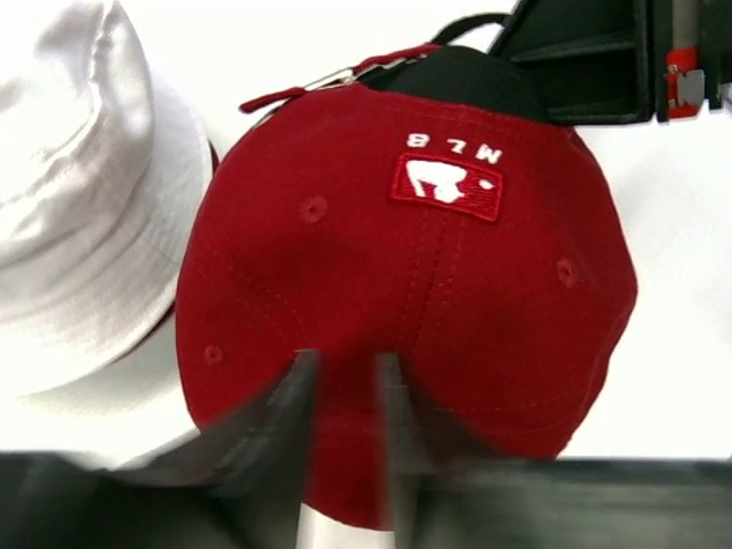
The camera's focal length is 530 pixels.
Which is further off, the white logo at (447, 188) or the spot at pixel (88, 7)?
spot at pixel (88, 7)

What is the depth value of the spot at pixel (486, 233)? Measure in mm. Just the number.
149

Which is closer: the spot at pixel (133, 449), the spot at pixel (448, 449)?
spot at pixel (448, 449)

Depth estimate for the spot at pixel (191, 142), please. Measure in mm. Just the number.
320

Are the camera and the spot at pixel (87, 308) separated by more than 600 millimeters? Write 1 for yes and 0 for no.
0

the depth at the spot at pixel (581, 200)? Measure in mm. Just the number.
171

